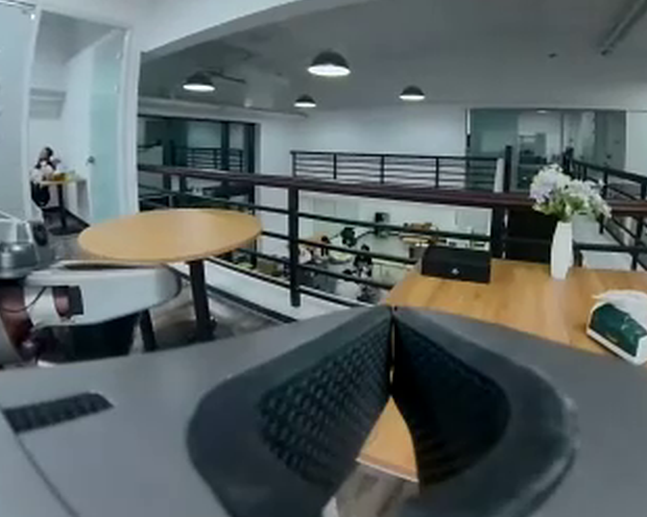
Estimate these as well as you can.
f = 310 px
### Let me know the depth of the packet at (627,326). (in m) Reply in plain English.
Looks like 0.54 metres.

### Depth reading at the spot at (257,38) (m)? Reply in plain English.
I'd say 5.45 metres.

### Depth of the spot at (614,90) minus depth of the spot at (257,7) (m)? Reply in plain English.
2.08 metres more distance.

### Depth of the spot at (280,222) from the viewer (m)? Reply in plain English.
It's roughly 8.48 metres from the lens.

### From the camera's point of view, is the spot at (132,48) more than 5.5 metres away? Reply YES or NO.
NO

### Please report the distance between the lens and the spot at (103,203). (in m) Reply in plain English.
3.39 metres, roughly.

